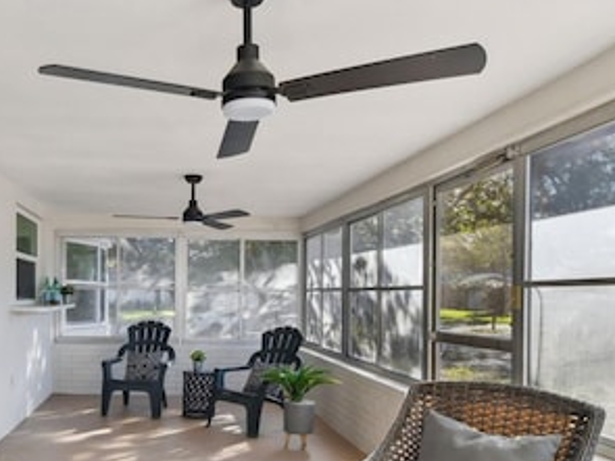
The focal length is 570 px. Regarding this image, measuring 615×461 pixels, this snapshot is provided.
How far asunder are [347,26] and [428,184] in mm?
2160

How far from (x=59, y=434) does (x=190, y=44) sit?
3.79m

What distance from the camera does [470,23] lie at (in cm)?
240

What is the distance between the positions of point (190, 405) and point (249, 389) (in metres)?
0.78

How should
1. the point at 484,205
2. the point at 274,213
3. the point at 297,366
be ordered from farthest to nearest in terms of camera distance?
the point at 274,213 > the point at 297,366 > the point at 484,205

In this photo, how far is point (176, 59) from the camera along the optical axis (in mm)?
2528

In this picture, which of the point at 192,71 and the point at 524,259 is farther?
the point at 524,259

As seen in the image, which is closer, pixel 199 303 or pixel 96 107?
pixel 96 107

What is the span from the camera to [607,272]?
274 centimetres

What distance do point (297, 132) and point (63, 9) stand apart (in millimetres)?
1894

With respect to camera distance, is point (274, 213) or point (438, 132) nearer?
point (438, 132)

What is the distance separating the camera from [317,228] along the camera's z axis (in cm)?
688

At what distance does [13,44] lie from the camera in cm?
227

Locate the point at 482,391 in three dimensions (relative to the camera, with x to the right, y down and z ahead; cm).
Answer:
(61, 60, 221)

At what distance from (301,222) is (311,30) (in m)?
5.31

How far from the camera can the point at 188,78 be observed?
108 inches

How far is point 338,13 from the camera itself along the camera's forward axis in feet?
7.38

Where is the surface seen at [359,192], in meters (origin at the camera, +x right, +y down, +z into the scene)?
(0.42, -0.31, 5.60)

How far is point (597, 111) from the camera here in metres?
2.84

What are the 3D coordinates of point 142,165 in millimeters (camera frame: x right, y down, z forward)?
(-1322, -502, 4462)

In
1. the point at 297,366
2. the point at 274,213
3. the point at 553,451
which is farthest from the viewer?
the point at 274,213

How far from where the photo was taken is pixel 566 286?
9.76 feet

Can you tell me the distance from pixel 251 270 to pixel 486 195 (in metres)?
4.30
